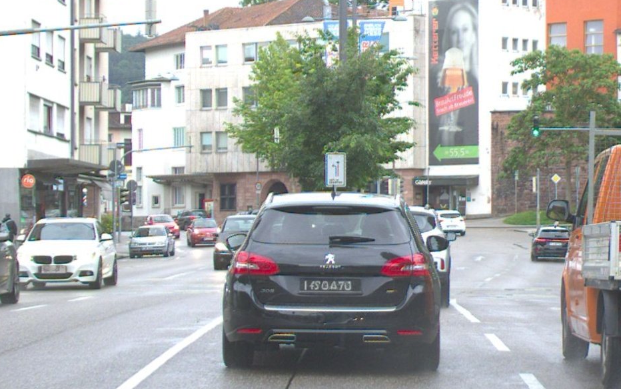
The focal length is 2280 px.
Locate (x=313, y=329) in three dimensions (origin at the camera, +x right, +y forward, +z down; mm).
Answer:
(23, 17504, 1031)

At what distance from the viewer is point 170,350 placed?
19.3m

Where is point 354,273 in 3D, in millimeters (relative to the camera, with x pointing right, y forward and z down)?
(338, 17435, 596)

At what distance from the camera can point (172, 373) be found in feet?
56.2

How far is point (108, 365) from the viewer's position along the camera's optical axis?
17.7 m

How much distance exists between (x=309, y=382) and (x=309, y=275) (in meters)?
0.80

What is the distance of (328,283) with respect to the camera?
1747 cm

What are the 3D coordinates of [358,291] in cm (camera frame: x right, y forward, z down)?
(37, 1739, 73)

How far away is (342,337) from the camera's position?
17486 millimetres

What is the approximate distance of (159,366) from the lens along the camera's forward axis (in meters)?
17.9

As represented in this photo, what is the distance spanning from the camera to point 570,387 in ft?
54.0

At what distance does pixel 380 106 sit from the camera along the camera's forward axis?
5818cm

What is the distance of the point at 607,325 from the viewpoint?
60.6 ft
